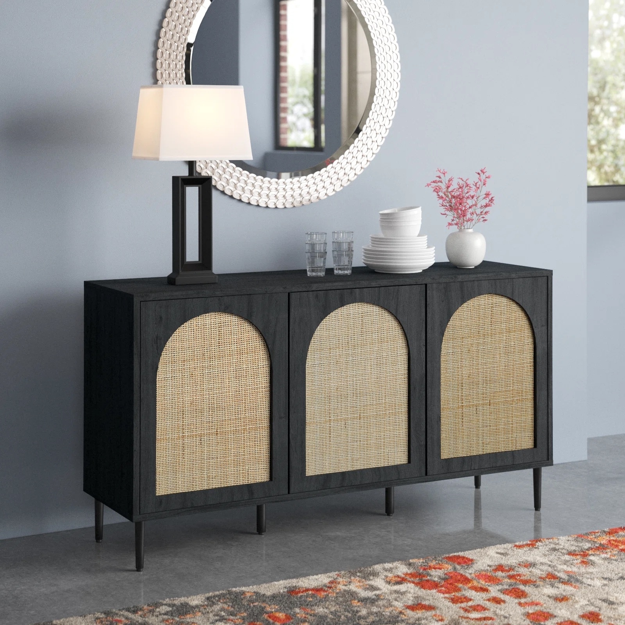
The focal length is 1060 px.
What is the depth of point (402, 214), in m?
3.572
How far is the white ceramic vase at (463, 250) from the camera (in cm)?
367.0
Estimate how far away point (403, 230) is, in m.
3.566
